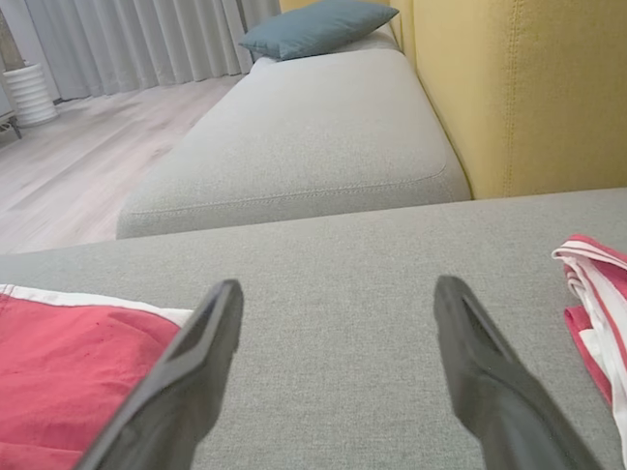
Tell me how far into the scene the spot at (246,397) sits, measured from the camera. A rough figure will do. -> about 12 inches
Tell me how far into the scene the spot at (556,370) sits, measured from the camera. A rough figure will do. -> about 11 inches
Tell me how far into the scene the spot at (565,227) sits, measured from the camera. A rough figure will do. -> about 16 inches
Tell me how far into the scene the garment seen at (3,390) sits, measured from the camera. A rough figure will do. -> about 11 inches
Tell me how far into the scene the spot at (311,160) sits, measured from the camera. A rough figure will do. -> about 29 inches
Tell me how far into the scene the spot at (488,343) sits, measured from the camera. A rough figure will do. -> about 3 inches
